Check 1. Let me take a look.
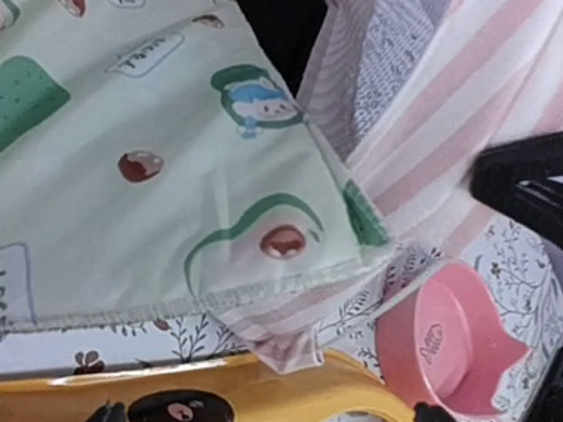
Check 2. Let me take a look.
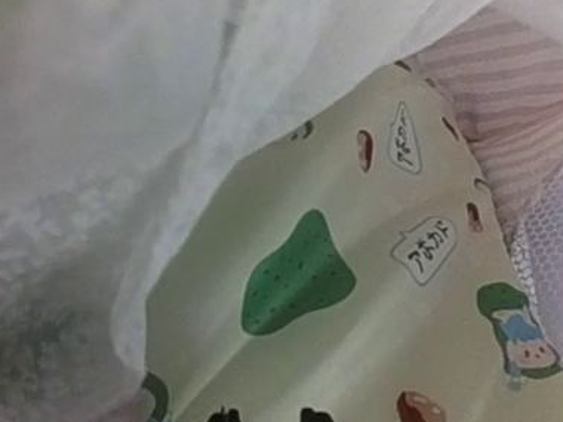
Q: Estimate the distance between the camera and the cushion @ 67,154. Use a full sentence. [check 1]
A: The cushion @ 67,154 sits 15.6 cm from the camera.
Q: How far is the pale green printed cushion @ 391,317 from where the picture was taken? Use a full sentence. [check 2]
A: Seen from the camera, the pale green printed cushion @ 391,317 lies at a depth of 16.1 cm.
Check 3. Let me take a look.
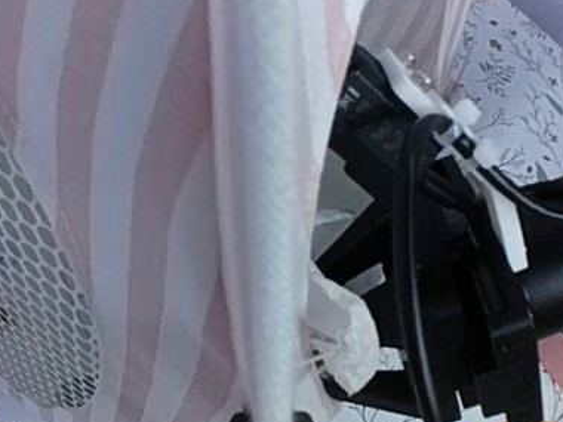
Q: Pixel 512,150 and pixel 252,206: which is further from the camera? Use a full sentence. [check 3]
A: Checking pixel 512,150 against pixel 252,206, the farther from the camera turns out to be pixel 512,150.
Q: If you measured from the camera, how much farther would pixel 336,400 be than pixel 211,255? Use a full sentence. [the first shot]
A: From the viewpoint, pixel 336,400 is farther than pixel 211,255 by approximately 12.5 cm.
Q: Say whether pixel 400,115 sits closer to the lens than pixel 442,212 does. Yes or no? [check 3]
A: yes
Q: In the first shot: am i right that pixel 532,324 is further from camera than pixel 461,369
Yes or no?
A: yes
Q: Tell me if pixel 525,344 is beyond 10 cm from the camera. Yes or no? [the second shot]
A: yes
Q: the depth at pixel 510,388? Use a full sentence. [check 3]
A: Pixel 510,388 appears at a camera distance of 14.5 cm.
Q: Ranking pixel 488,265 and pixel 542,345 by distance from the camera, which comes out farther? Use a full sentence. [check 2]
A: Between pixel 488,265 and pixel 542,345, the object deeper in the scene is pixel 488,265.
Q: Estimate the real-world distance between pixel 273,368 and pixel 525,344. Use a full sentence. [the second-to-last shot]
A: A straight line from pixel 273,368 to pixel 525,344 would be 10.5 cm long.
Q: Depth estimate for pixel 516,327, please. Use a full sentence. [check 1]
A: The scene depth at pixel 516,327 is 49.5 cm.
